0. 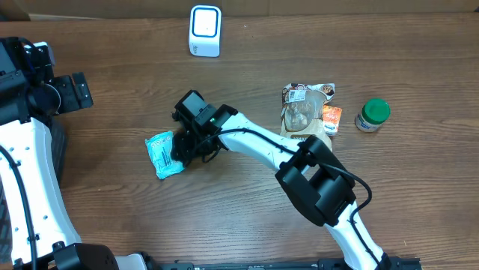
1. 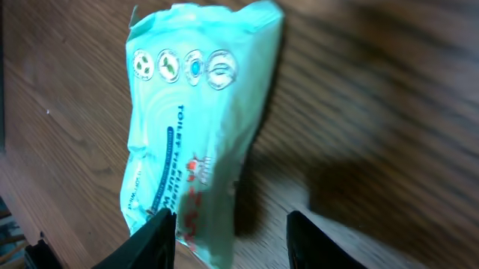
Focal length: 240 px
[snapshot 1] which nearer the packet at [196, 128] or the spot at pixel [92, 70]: The packet at [196, 128]
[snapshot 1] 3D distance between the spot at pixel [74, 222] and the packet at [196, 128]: 231 millimetres
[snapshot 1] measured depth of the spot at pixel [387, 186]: 87 millimetres
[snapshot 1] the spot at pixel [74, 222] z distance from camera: 245 millimetres
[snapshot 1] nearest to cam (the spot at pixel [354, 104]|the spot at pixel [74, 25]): The spot at pixel [354, 104]
